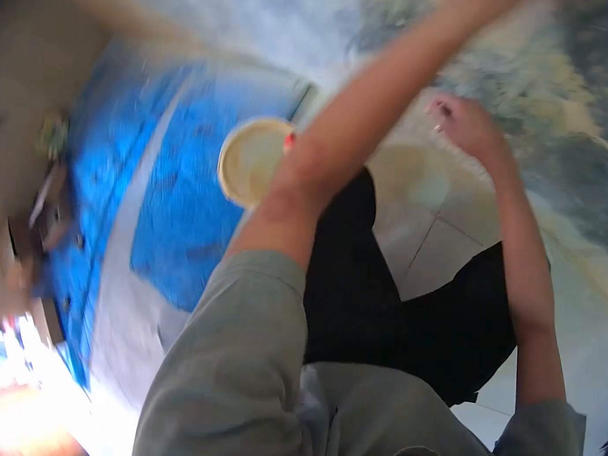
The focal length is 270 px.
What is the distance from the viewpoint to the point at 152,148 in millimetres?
790

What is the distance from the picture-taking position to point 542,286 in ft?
0.74

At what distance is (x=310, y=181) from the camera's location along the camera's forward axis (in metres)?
0.21

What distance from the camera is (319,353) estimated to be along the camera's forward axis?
39.1 centimetres

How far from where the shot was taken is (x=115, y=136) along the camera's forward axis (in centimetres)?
84.5

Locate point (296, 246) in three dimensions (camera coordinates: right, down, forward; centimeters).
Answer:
(-0.6, 1.4, 20.3)

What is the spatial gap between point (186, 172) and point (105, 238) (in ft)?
1.53

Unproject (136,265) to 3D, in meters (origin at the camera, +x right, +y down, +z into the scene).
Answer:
(-0.571, 0.119, 0.780)

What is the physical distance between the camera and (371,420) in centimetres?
18.1

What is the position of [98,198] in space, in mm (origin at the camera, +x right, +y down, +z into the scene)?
(-838, -124, 856)

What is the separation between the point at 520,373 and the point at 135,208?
1.05 meters

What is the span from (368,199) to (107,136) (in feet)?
3.58

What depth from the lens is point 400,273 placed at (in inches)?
24.13

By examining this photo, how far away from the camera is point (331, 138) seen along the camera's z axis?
204 millimetres

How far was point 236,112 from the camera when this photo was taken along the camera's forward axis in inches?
28.79
